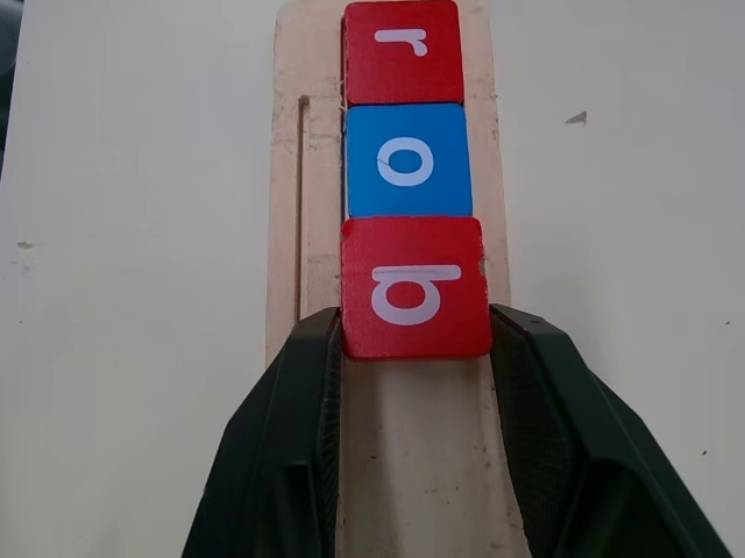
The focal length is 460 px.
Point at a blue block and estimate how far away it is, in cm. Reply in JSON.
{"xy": [408, 150], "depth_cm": 10.9}
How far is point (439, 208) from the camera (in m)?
0.100
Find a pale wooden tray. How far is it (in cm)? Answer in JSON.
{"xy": [425, 479], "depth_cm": 10.1}
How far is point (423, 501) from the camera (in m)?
0.100
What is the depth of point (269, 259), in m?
0.117
